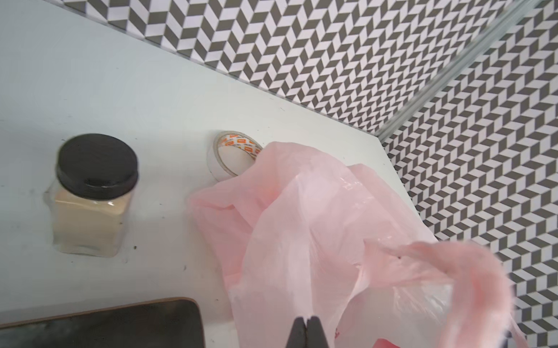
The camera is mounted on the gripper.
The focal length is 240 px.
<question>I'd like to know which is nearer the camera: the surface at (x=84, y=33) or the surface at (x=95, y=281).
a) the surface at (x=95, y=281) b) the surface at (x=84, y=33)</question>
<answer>a)</answer>
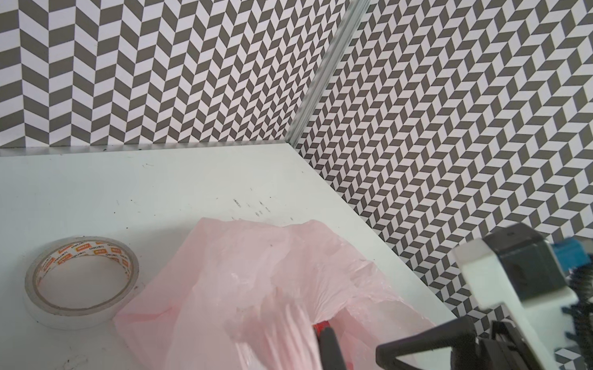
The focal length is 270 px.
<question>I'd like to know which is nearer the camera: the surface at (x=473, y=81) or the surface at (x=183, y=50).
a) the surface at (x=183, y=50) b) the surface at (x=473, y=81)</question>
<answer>a)</answer>
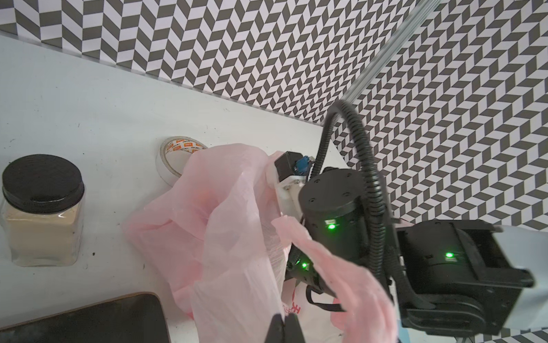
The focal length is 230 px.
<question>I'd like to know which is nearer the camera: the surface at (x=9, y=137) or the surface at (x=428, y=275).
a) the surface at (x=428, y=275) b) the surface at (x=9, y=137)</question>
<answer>a)</answer>
